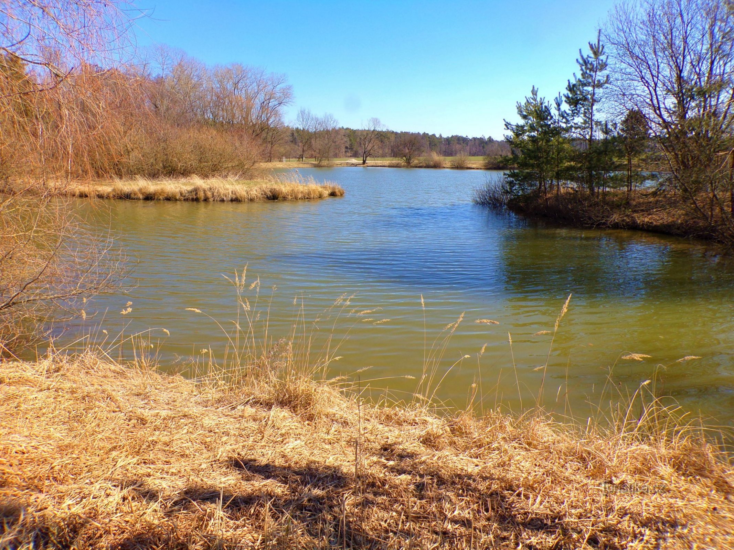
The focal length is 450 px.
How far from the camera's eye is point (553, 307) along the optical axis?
8016mm

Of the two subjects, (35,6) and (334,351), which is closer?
(35,6)

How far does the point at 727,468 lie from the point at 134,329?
658 centimetres

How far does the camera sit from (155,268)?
10.0m

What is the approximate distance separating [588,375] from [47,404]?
5.30 m

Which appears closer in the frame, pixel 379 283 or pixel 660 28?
pixel 379 283

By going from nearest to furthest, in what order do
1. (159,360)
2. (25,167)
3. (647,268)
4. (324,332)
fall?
(25,167)
(159,360)
(324,332)
(647,268)

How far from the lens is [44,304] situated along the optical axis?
5.84 meters

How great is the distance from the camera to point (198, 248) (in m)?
12.6

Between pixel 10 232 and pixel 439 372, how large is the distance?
4572mm

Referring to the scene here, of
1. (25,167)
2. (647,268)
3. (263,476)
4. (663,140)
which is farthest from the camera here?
(663,140)

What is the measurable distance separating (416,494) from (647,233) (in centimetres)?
1867

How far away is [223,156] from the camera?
99.1ft

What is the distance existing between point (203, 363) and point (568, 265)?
32.1 feet

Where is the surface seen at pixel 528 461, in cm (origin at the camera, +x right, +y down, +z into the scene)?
(95, 110, 268)

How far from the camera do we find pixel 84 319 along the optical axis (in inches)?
246

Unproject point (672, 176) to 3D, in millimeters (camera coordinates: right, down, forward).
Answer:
(9477, -3065, 14062)

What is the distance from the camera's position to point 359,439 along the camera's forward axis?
2.90 m

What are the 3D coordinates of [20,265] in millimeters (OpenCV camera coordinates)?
(-3537, -100, 4629)

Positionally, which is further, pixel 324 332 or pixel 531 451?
pixel 324 332

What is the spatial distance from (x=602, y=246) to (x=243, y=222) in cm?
1317

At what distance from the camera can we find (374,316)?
23.3 feet

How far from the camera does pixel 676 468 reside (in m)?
2.65
